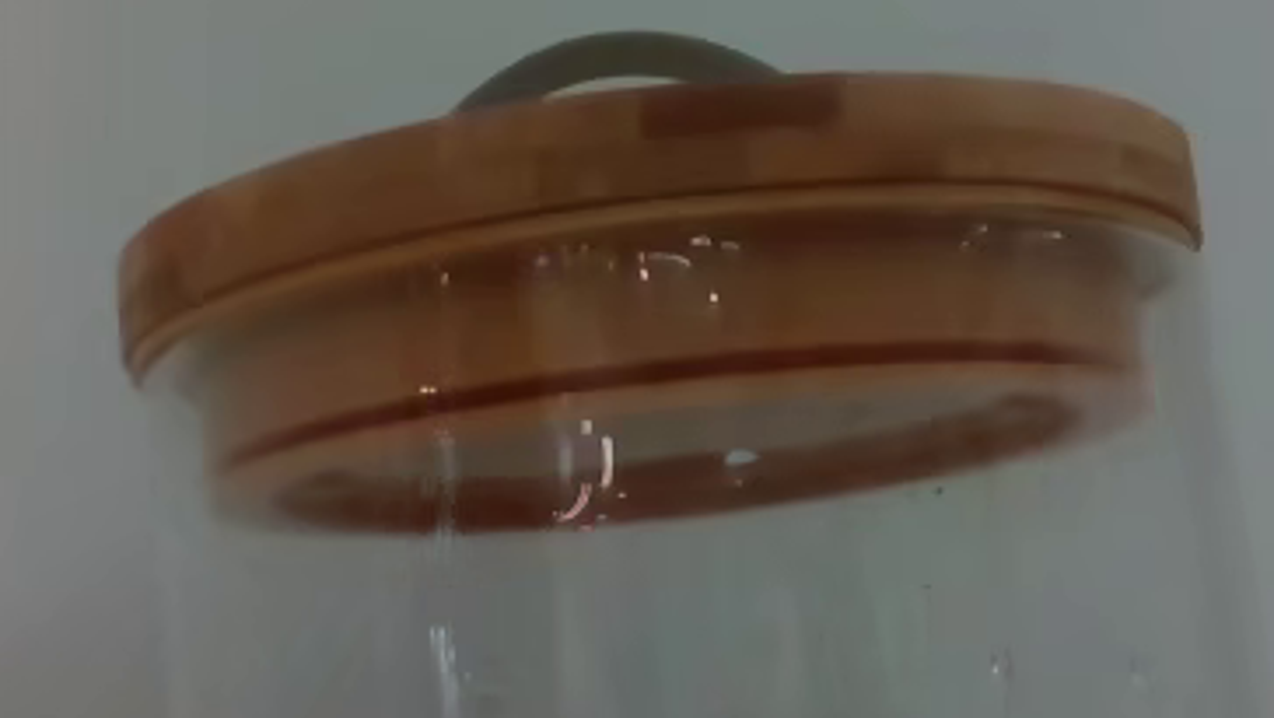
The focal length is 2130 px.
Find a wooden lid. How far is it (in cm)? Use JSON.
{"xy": [575, 166], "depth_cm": 23.2}
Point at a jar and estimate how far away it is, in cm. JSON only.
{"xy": [708, 639], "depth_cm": 27.1}
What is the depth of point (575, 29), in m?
0.436
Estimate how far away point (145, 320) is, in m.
0.274
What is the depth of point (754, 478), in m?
0.264
